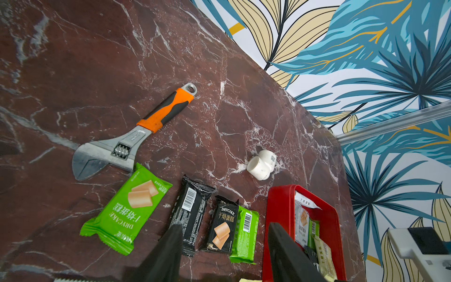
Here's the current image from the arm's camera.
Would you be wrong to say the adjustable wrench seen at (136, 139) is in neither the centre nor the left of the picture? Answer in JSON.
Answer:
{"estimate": "yes"}
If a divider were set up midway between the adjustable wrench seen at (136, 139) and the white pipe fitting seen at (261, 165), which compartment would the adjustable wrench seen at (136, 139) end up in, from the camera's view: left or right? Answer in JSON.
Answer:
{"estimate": "left"}
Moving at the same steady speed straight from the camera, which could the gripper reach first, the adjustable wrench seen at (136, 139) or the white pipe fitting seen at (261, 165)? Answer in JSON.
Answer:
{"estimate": "the adjustable wrench"}
